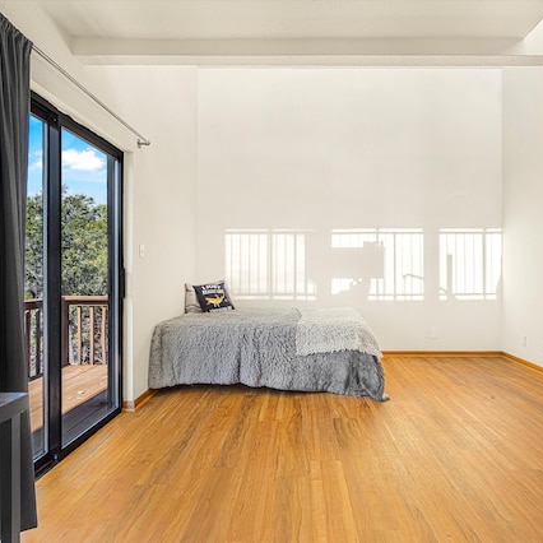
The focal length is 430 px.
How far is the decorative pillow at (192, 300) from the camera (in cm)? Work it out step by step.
Edges: (189, 283), (189, 313)
Actual span ≈ 35.4 cm
Span in the image = 313 − 283 = 30 px
Depth = focal length × actual span / span in the image = 430 × 35.4 / 30 = 507.4 cm
